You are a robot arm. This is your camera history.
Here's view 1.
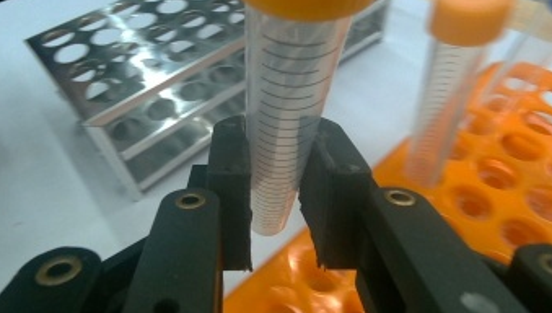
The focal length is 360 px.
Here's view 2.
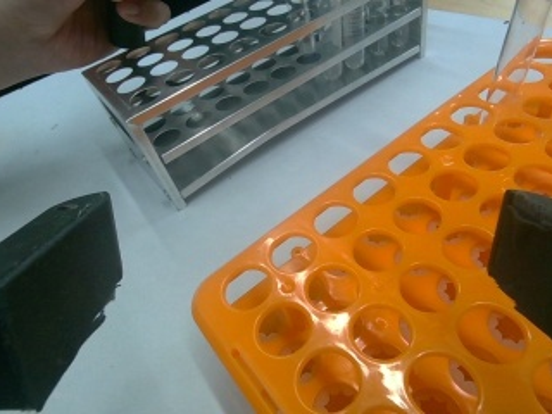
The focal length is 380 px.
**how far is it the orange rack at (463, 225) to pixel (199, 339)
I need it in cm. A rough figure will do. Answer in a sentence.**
The actual distance between the orange rack at (463, 225) and pixel (199, 339) is close to 13 centimeters.

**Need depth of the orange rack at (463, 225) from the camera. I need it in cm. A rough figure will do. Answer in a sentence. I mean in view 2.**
The orange rack at (463, 225) lies at roughly 14 centimeters from the camera.

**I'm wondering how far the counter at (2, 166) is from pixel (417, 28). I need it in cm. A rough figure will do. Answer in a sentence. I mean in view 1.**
In the real scene, pixel (417, 28) and the counter at (2, 166) are separated by 35 centimeters, point to point.

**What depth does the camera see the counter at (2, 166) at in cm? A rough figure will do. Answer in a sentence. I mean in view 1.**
The picture puts the counter at (2, 166) at a depth of 24 centimeters.

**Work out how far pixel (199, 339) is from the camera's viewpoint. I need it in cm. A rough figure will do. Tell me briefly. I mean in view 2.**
In camera coordinates, pixel (199, 339) has a depth of 18 centimeters.

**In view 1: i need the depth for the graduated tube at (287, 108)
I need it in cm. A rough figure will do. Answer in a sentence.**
The distance from the camera to the graduated tube at (287, 108) is 7 centimeters.

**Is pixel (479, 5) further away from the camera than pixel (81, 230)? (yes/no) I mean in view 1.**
No

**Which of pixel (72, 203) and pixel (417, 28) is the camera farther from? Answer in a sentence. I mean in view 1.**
Of pixel (72, 203) and pixel (417, 28), the camera is farther from pixel (417, 28).

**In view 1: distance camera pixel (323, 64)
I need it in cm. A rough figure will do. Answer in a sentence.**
Seen from the camera, pixel (323, 64) lies at a depth of 6 centimeters.

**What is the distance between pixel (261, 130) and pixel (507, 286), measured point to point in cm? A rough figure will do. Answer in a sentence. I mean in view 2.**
A straight line from pixel (261, 130) to pixel (507, 286) would be 20 centimeters long.

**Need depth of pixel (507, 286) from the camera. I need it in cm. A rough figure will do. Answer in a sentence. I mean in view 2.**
From where the picture was taken, pixel (507, 286) is about 8 centimeters away.

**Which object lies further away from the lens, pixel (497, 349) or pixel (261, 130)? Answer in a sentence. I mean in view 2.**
As for pixel (497, 349) and pixel (261, 130), the farther away is pixel (261, 130).

